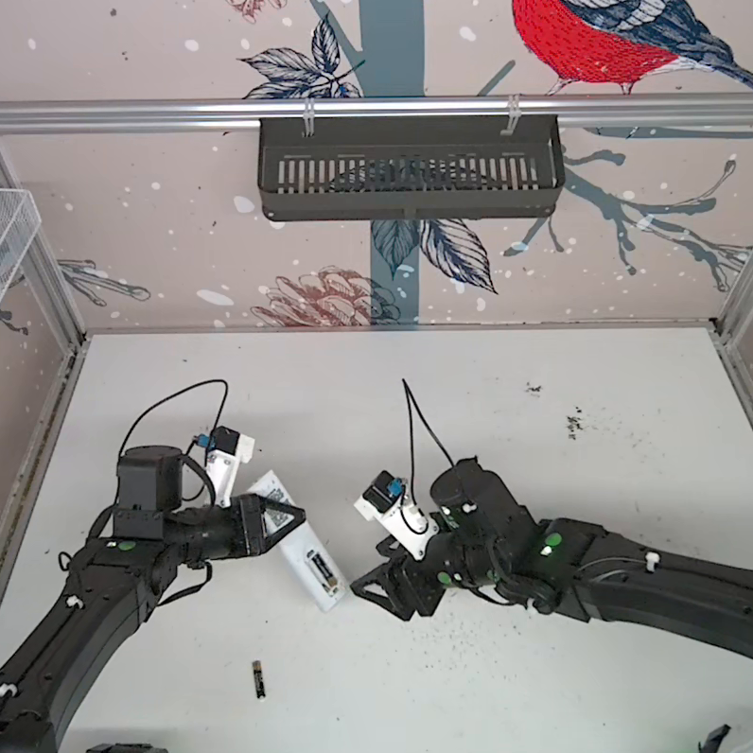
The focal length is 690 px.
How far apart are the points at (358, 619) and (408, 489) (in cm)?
27.4
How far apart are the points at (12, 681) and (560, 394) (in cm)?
90.0
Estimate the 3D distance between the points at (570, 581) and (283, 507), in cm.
35.0
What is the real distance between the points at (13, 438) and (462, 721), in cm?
84.9
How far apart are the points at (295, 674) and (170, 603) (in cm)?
23.6
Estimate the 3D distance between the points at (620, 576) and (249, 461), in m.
0.42
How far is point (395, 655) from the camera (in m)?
0.87
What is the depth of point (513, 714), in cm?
83.7
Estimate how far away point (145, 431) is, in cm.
67.5
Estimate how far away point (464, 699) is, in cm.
83.9
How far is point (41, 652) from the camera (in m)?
0.50
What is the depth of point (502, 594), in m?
0.62
